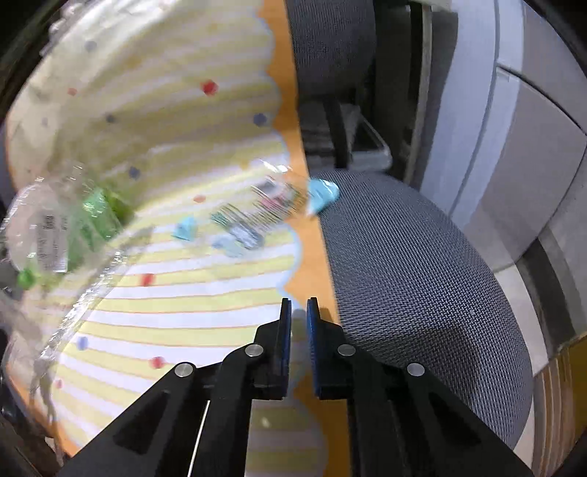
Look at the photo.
Input: please estimate depth for the spot at (387, 300)
(in mm) Just the number.
Output: 133
Input: For this image, determine the depth of the spot at (236, 87). (in mm) Just the number.
Output: 185
Input: checking depth order, the spot at (355, 184) or the spot at (459, 100) nearer the camera?
Output: spot at (355, 184)
